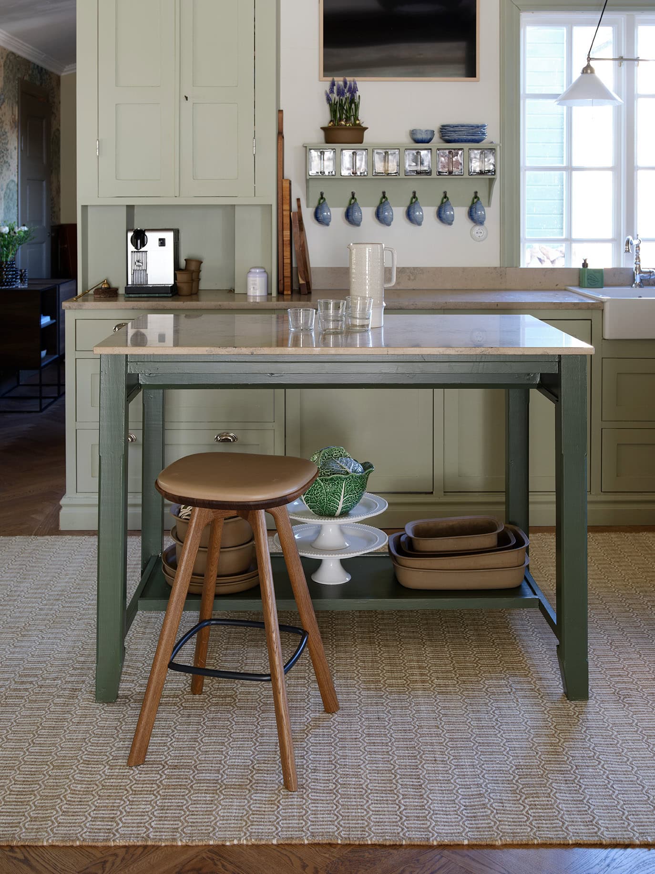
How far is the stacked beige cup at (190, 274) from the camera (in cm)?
441.8
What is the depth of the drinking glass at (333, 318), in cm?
266.0
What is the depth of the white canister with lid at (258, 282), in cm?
426.6
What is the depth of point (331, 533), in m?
2.893
